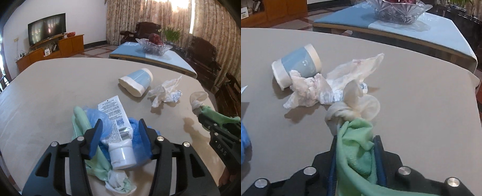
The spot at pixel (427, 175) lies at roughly 15 cm from the camera.
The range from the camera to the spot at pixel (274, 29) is 48 cm.
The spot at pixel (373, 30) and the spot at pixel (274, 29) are 35 cm apart.
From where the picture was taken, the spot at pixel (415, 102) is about 23 cm away.
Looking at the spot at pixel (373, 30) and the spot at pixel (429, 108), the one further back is the spot at pixel (373, 30).
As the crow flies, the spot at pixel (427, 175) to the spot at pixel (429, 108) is 10 cm.
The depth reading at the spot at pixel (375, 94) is 24 cm.
